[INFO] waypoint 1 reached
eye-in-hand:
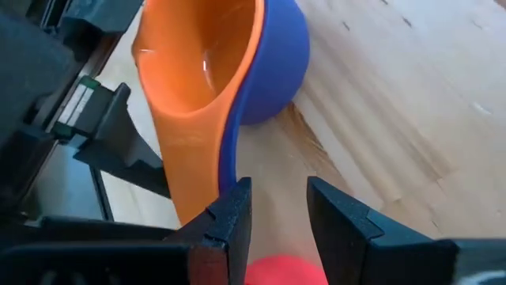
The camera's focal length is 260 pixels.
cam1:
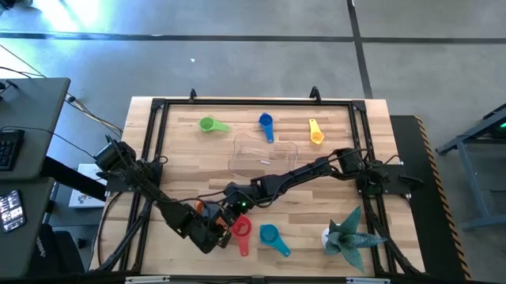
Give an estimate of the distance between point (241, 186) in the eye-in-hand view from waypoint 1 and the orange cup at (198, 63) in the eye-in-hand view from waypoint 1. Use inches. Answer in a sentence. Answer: The distance is about 3.8 inches.
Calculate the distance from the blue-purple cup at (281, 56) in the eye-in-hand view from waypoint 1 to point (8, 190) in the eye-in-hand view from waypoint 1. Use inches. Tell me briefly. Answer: Best guess: 4.4 inches.
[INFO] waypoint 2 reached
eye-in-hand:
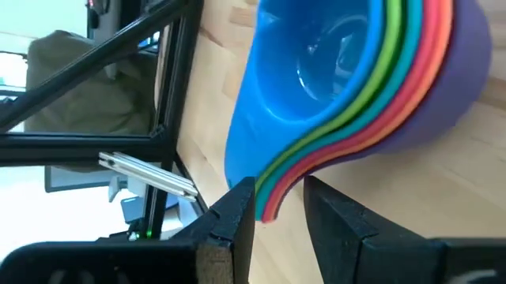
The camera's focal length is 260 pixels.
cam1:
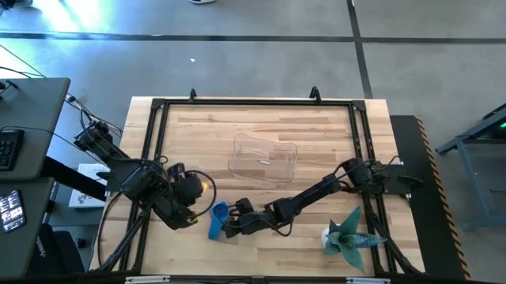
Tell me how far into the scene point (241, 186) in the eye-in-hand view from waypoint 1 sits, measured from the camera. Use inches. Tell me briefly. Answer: Roughly 3.6 inches.
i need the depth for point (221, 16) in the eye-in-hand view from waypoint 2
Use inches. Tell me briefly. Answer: Somewhere near 11.5 inches.
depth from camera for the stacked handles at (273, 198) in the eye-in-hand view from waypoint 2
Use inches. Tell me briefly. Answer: About 4.5 inches.
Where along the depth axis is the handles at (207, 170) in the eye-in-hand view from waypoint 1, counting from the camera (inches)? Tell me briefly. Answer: Depth: 4.3 inches.
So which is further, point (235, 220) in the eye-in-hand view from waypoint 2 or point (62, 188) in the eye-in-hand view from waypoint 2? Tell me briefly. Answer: Point (62, 188) in the eye-in-hand view from waypoint 2, by depth.
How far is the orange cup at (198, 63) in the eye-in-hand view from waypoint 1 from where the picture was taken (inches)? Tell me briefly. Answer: 6.2 inches or so.
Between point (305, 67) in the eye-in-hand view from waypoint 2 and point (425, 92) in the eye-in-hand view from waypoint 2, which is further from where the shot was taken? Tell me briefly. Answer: Point (305, 67) in the eye-in-hand view from waypoint 2.
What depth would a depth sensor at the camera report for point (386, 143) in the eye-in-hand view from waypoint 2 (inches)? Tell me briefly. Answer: Around 3.4 inches.
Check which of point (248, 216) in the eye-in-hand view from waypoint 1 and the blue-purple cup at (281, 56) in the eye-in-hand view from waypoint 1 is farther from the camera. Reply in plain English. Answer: Probably the blue-purple cup at (281, 56) in the eye-in-hand view from waypoint 1.
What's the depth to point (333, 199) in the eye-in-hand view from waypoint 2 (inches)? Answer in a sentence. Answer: I'd estimate 3.2 inches.
